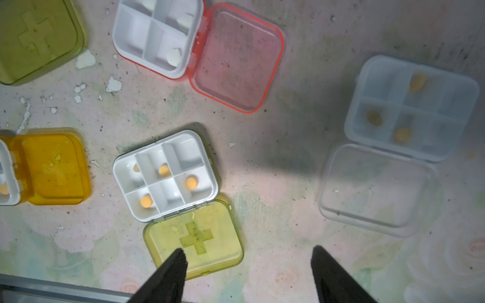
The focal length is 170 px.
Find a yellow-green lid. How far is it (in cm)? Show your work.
Location: (201, 230)
Edge pixels: (152, 258), (236, 228)
Size in the image = √((236 − 152)² + (258 − 228)²) = 89 px
Real size ≈ 10.4 cm
Depth = focal length × real size / size in the image = 170 × 10.4 / 89 = 19.9 cm
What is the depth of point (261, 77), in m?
0.16
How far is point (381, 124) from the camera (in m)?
0.16
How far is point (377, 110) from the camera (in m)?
0.16
